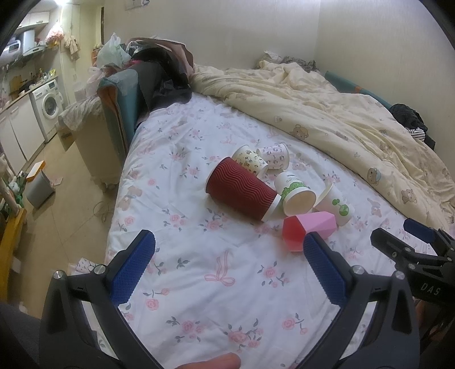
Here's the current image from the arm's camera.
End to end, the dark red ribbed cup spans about 13 cm.
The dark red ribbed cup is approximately 7 cm in width.
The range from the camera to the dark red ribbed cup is 31 cm.
